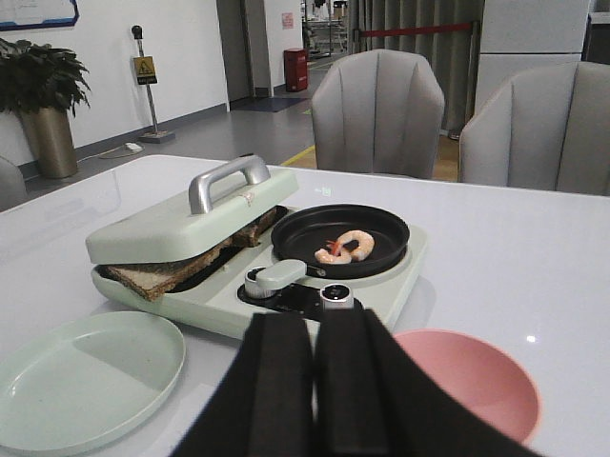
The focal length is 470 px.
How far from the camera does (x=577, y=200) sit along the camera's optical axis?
0.80m

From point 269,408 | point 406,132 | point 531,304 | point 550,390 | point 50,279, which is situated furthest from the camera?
point 406,132

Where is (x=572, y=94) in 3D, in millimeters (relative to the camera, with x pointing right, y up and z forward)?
(683, 311, 1199)

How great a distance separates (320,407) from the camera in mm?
81

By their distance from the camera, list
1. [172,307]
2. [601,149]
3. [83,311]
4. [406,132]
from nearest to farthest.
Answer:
[172,307] < [83,311] < [601,149] < [406,132]

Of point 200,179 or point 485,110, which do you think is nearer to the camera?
point 200,179

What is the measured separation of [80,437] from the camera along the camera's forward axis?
1.294ft

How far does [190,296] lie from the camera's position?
48.5 centimetres

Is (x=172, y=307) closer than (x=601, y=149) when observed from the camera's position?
Yes

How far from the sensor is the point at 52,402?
435 mm

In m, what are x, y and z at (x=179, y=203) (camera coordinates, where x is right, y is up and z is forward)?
(-0.152, 0.018, 0.583)

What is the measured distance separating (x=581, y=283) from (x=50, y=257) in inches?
28.80

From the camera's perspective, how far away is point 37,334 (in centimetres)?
54.3

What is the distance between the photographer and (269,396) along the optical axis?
0.08m

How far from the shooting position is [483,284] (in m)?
0.58

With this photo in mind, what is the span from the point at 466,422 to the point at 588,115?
1.32 metres

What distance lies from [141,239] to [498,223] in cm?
53.0

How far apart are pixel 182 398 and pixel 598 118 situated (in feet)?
3.84

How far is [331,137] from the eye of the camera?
179.5 cm

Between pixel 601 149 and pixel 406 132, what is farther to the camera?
pixel 406 132

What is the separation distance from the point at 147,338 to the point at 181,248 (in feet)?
0.39

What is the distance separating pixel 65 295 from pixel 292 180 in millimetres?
332

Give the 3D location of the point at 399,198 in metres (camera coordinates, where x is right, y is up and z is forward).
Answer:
(0.176, 0.034, 0.846)
